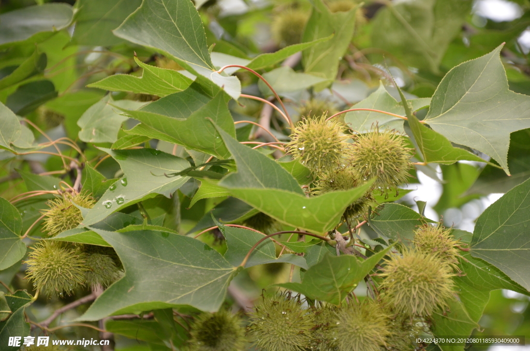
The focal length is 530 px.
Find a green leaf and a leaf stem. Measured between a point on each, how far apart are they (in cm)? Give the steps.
Green leaf: at (162, 275), depth ≈ 22.9 cm
Leaf stem: at (278, 233), depth ≈ 23.8 cm
Gap in the image plane ≈ 5.3 cm
Depth gap = 23.8 - 22.9 = 0.9 cm
Distance = sqrt(gap in the image plane^2 + depth gap^2) = sqrt(5.3^2 + 0.9^2) = 5.4 cm
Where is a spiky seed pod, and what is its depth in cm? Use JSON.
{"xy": [417, 283], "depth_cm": 22.4}
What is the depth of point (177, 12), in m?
0.25
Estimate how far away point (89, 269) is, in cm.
26.4
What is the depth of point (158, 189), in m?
0.25
